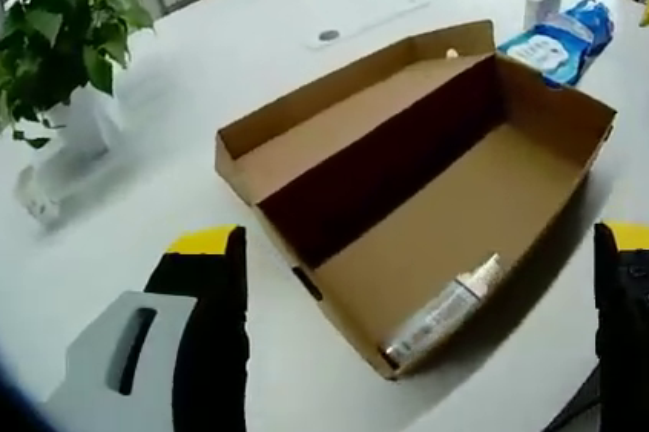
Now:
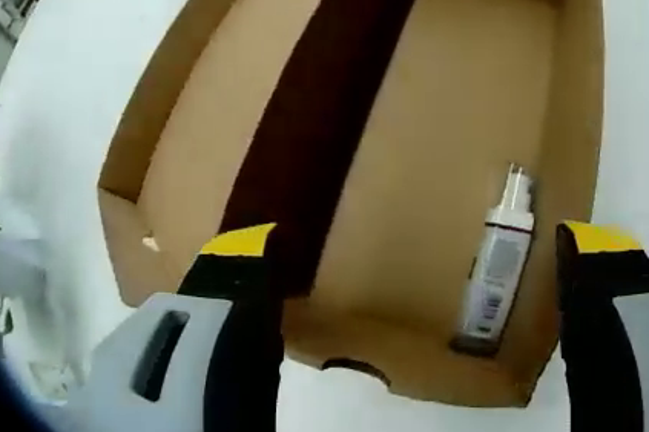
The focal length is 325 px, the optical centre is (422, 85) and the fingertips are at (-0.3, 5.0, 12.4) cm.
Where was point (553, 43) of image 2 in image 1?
[567, 193]
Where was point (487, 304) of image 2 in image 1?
[420, 330]
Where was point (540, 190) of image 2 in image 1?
[505, 279]
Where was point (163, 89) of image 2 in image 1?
[285, 117]
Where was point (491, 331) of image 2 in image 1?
[410, 350]
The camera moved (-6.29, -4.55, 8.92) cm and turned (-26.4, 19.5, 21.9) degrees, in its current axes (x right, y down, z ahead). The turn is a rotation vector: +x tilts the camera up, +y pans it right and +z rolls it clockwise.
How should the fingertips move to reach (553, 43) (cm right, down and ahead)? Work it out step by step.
In image 1: (567, 193)
Lens distortion: too large to triangulate
Depth ≈ 25.7 cm
Right of the camera ≈ 11.0 cm
Down from the camera ≈ -3.5 cm
Offset = (right, down, depth) − fingertips = (11.0, -3.5, 25.7) − (-0.3, 5.0, 12.4) = (11.3, -8.5, 13.3) cm
Is that point where the fingertips would close? no
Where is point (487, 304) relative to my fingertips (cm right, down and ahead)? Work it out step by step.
In image 1: (420, 330)
Lens distortion: noticeable, but triangulation still works here
Corrected for the turn = (420, 330) rotated by (26.4, -19.5, -21.9) degrees = (370, 156)
Parallax in y = 156 − 304 = -148 px
Pixels from centre = 156 − 85 = 71 px
Depth = (focal length × move down − pixels from centre × move ahead) / parallax = (325 × (-4.55) − 71 × 8.92) / (-148) = (-1478.75 − 633.32) / (-148) = -2112.07 / (-148) = 14.3 cm
Right of the camera ≈ 3.5 cm
Down from the camera ≈ 11.8 cm
Offset = (right, down, depth) − fingertips = (3.5, 11.8, 14.3) − (-0.3, 5.0, 12.4) = (3.8, 6.8, 1.9) cm
Is that point where the fingertips would close? no
